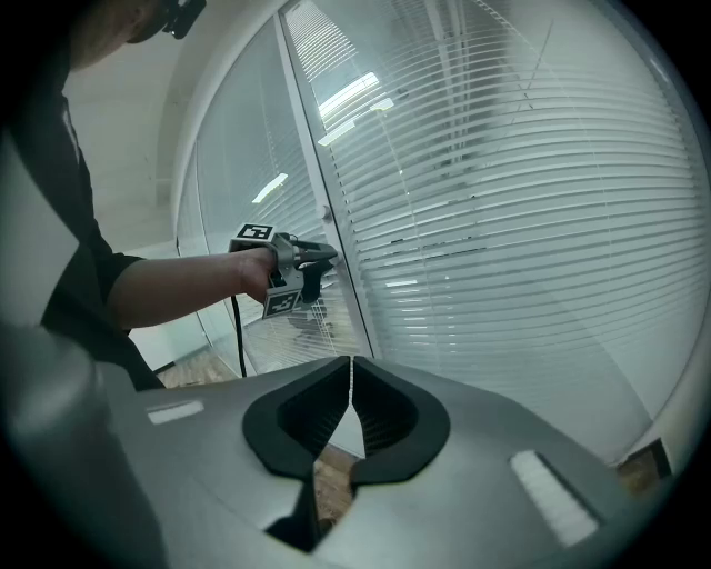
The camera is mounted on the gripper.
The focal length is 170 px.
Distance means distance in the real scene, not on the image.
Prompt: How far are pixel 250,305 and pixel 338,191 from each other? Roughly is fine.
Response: 0.60 metres

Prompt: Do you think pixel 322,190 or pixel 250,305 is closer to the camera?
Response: pixel 322,190

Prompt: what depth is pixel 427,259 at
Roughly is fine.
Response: 0.31 metres

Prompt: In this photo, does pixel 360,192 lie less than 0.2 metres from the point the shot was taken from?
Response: no

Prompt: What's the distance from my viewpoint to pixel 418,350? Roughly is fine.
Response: 0.37 metres

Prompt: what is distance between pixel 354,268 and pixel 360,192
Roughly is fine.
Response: 0.17 metres

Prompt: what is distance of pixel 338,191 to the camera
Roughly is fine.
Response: 0.35 metres

